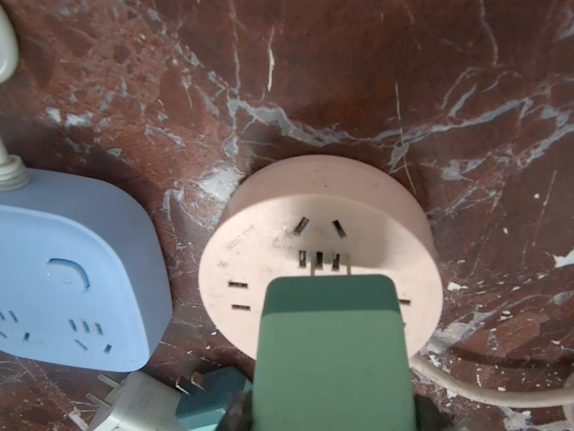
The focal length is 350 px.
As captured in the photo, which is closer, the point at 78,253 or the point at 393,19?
the point at 393,19

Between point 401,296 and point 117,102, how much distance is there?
0.436 ft

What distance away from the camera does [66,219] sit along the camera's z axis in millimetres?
146

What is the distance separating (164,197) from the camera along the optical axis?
0.17 m

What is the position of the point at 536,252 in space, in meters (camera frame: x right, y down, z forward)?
(0.112, 0.016, 0.147)

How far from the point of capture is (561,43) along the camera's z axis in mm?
104

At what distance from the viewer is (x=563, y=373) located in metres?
0.18

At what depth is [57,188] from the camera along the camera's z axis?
0.16 meters

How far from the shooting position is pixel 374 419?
8.1 centimetres

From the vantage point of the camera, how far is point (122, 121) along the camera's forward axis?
0.15 meters

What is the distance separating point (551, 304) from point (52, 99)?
0.24 m

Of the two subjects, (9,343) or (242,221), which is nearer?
(242,221)

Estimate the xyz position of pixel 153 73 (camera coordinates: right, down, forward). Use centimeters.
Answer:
(-4.9, -5.0, 13.8)

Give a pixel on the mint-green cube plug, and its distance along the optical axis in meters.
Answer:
[331, 327], 0.095 meters

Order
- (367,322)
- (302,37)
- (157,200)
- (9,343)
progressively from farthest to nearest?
(9,343)
(157,200)
(302,37)
(367,322)

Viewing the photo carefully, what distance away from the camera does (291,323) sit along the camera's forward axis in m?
0.10

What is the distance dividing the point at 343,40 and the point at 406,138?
4.1 centimetres

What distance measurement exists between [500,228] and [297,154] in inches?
3.64
